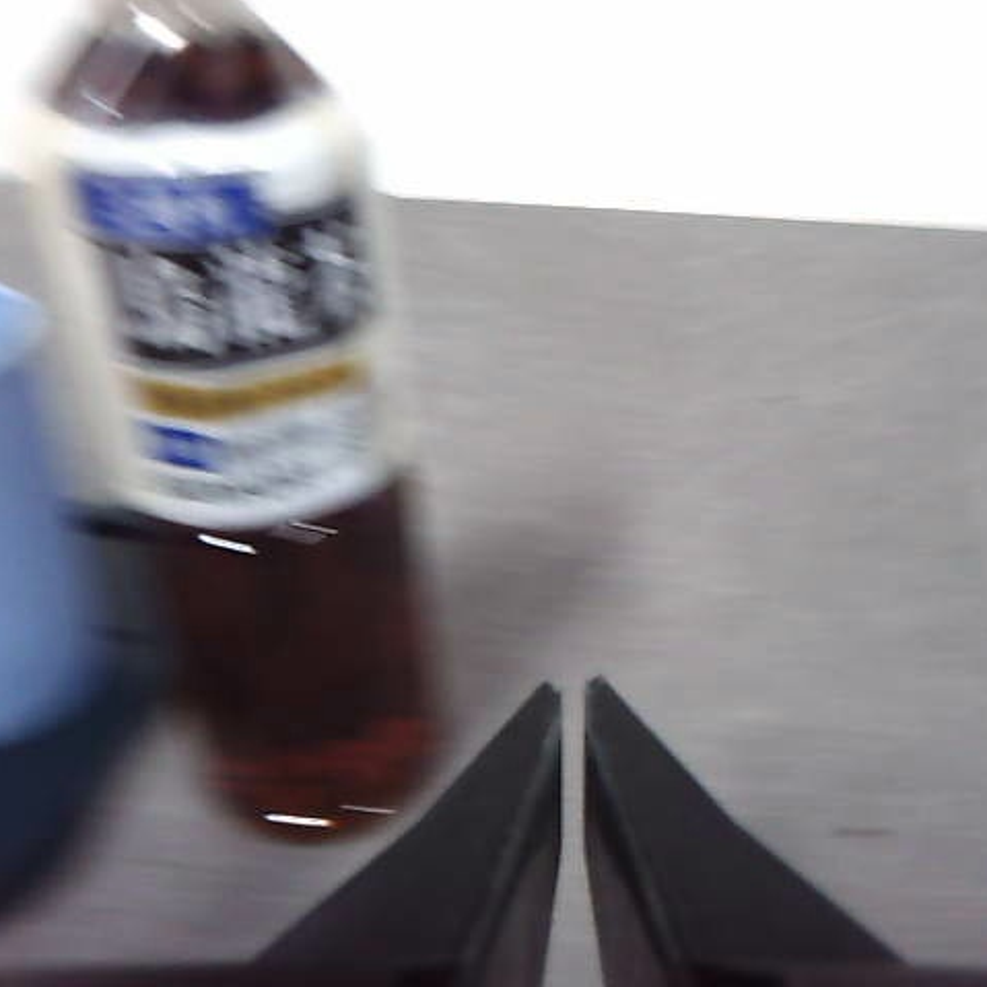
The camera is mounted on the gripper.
Operator: Is the bottle at (211, 240) left or right of the robot hand? Use a full sentence.
Robot: To center on the bottle at (211, 240), the arm must translate left.
Operator: How much approach distance remains between the fingertips and the bottle at (211, 240)? Use a full sentence.
Robot: The approach depth from the fingertips to the bottle at (211, 240) is about 68mm.
Operator: For alignment with the bottle at (211, 240), how much vertical motion in the tool frame does the gripper need? Use a full sentence.
Robot: In the end effector frame, the vertical misalignment between the approach axis and the bottle at (211, 240) is 53mm up.
